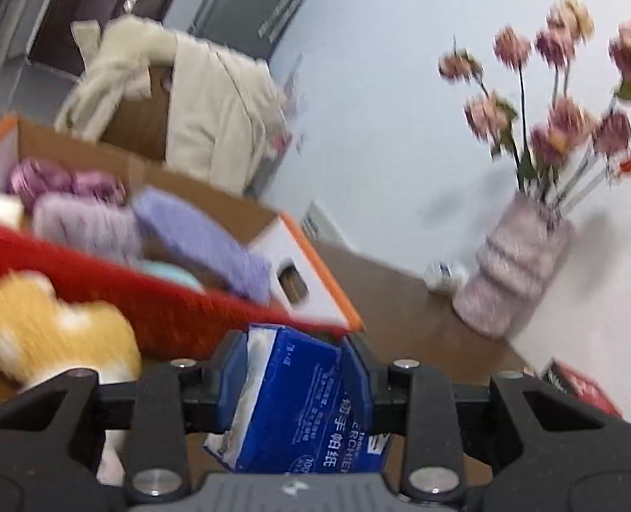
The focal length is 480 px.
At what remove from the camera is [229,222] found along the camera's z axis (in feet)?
1.752

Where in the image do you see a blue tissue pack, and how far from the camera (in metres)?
[299, 407], 0.140 metres

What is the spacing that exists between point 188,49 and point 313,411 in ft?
3.655

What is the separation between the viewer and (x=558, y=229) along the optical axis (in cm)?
69.3

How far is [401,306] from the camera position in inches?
27.28

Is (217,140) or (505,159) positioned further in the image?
(217,140)

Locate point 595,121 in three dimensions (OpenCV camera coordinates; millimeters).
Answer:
(415, -190, 591)

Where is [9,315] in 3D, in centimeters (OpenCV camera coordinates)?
(-16.5, 3.5, 21.9)

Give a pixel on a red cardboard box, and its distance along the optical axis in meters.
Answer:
[96,274], 0.271 meters

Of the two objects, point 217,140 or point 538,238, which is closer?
point 538,238

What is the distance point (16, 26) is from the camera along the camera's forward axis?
3.128 m

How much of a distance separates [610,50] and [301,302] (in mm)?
488

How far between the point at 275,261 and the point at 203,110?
0.730 meters

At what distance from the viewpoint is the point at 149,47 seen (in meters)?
1.018

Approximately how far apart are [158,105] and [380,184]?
66.0 centimetres

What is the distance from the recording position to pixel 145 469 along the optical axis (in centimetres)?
6.3

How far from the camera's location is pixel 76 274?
26.7cm

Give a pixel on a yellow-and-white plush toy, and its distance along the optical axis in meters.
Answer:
(51,331), 0.222 meters

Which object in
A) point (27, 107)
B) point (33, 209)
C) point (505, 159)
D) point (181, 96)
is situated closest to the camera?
point (33, 209)

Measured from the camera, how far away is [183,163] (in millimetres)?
1103
